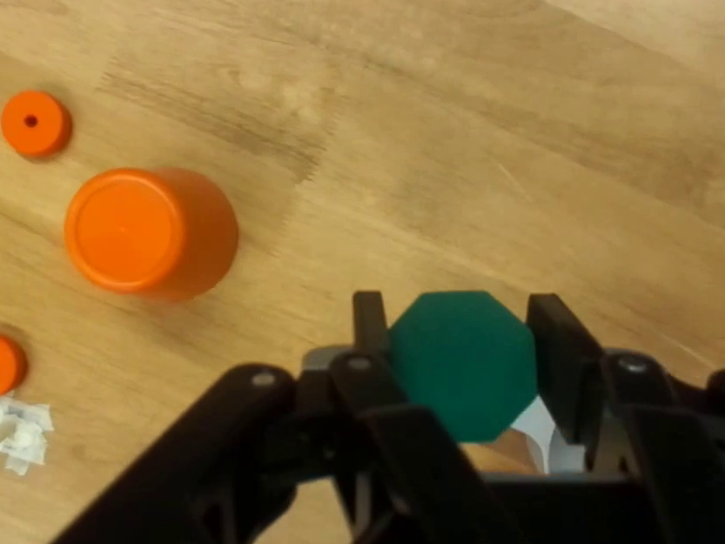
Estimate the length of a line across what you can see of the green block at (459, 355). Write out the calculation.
Real size ~ 3.9 cm
Edge pixels: (408, 308), (522, 412)
Size in the image = sqrt((522 - 408)**2 + (412 - 308)**2) = 154 px
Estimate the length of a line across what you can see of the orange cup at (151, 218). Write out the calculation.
Real size ~ 5.8 cm
Edge pixels: (151, 171), (151, 297)
Size in the image = 297 - 171 = 126 px
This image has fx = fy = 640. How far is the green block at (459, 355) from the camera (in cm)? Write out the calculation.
Depth = focal length * real size / size in the image = 640 * 3.9 / 154 = 16.2 cm
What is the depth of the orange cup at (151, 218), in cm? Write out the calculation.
Depth = focal length * real size / size in the image = 640 * 5.8 / 126 = 29.5 cm
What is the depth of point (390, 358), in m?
0.132
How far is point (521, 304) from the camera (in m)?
0.373
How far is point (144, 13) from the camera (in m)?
0.368
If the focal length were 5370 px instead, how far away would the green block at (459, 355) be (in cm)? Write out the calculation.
Depth = focal length * real size / size in the image = 5370 * 3.9 / 154 = 136.0 cm
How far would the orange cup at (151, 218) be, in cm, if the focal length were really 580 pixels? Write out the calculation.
Depth = focal length * real size / size in the image = 580 * 5.8 / 126 = 26.7 cm
